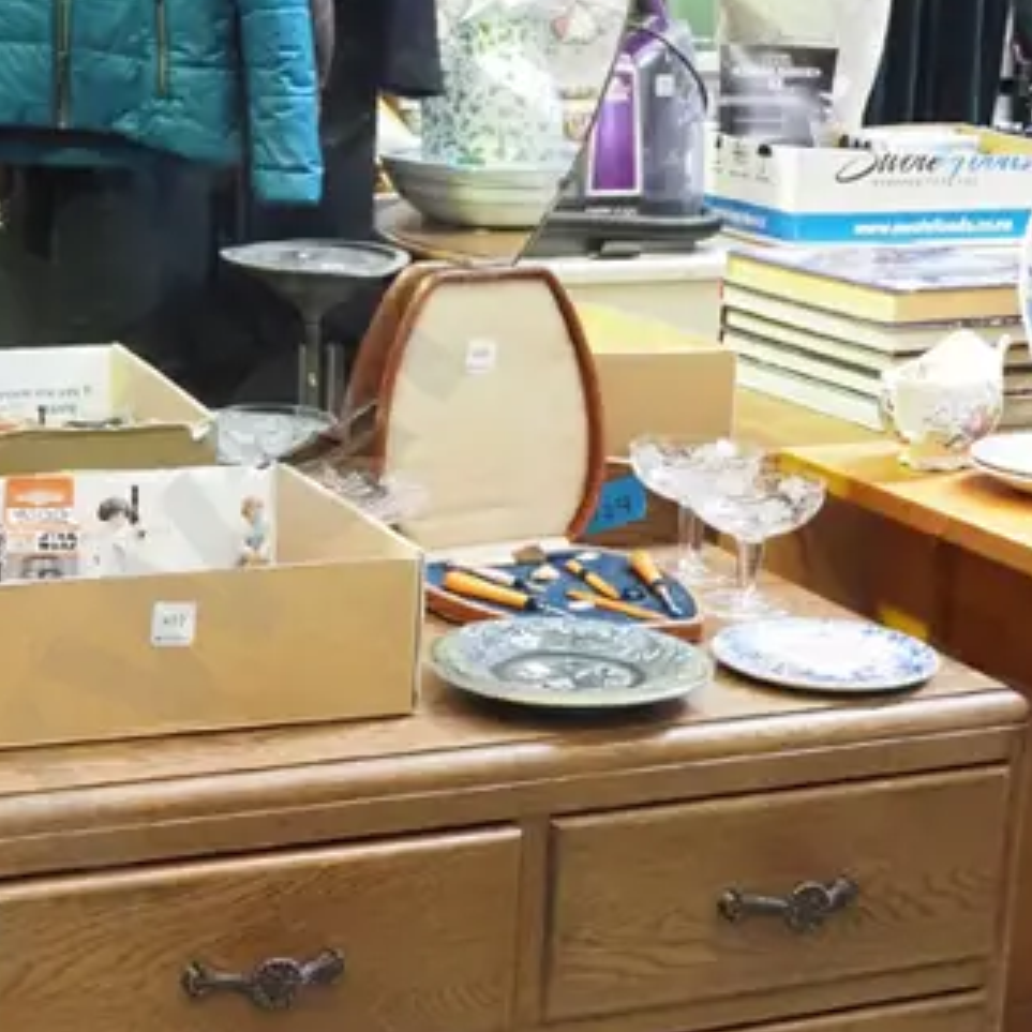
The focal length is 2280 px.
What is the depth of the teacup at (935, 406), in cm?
190.9
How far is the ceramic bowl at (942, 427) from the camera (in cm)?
190.9
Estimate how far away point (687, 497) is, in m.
1.681
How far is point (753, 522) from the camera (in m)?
1.608
